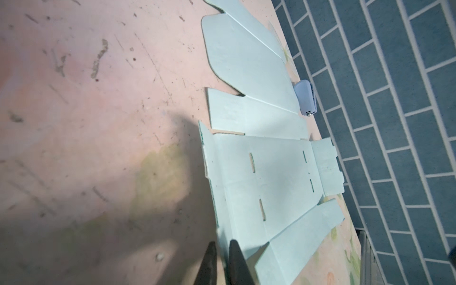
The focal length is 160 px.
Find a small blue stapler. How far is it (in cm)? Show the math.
Position in the image: (306, 98)
Opposite edges: (301, 80), (311, 114)
Apparent size = √((311 - 301)² + (114 - 80)²) = 35 px
Real size ≈ 6.4 cm
Distance from the camera = focal length · real size / apparent size = 160 · 6.4 / 35 = 29.3 cm
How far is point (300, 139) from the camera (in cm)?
27.9
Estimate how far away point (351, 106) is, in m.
0.382
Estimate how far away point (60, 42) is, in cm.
8.5
